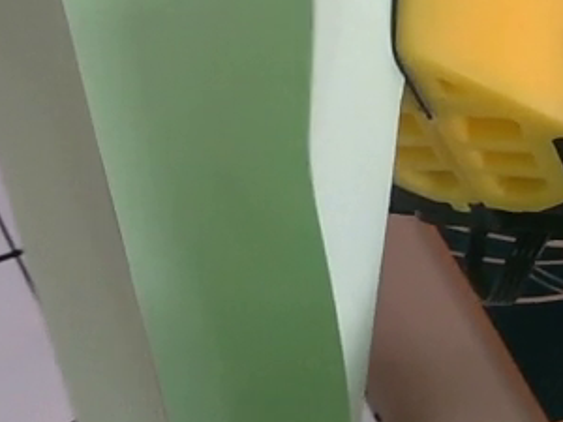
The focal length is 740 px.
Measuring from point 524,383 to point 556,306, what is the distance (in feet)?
0.27

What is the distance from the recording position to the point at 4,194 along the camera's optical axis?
0.44m

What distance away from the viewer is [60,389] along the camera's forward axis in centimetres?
41.8

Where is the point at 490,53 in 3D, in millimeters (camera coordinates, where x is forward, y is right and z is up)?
(118, 34, 25)

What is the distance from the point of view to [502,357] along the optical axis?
0.72 m

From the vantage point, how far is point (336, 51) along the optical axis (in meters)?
0.10

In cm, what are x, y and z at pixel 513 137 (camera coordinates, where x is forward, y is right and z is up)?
(13.2, 4.1, 1.3)

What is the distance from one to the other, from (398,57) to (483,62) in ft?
0.04

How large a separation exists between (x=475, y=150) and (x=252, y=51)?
66mm

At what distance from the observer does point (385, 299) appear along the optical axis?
756 millimetres

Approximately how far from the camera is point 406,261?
2.435ft

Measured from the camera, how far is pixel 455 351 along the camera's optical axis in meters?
0.74

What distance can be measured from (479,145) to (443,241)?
601mm

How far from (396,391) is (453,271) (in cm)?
13.9

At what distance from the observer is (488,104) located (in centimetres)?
12.2

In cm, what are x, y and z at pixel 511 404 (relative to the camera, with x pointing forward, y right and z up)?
(72.9, 21.6, -18.0)

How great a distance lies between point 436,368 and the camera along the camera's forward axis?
751 millimetres
